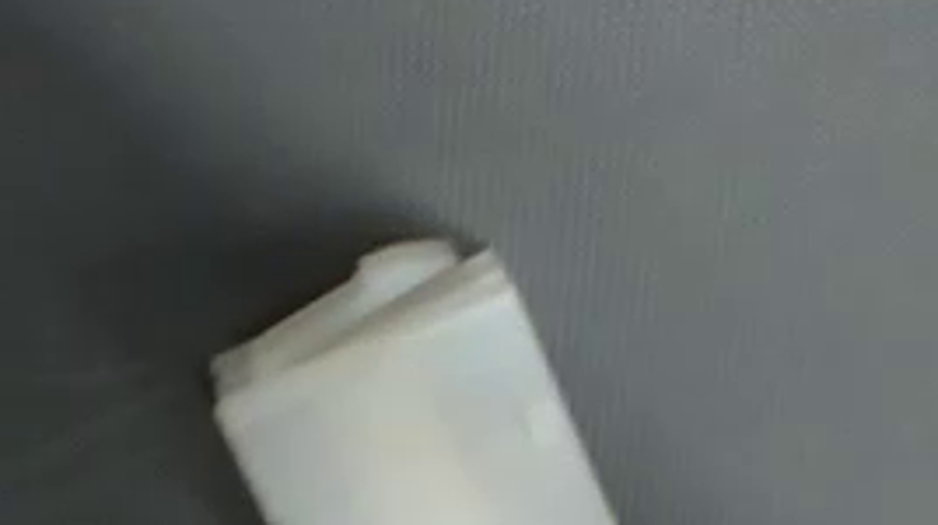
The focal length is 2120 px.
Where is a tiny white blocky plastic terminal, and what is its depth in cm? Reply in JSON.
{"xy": [400, 432], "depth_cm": 14.9}
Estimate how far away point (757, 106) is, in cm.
15.3
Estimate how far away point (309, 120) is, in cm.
15.0
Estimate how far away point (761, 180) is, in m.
0.155
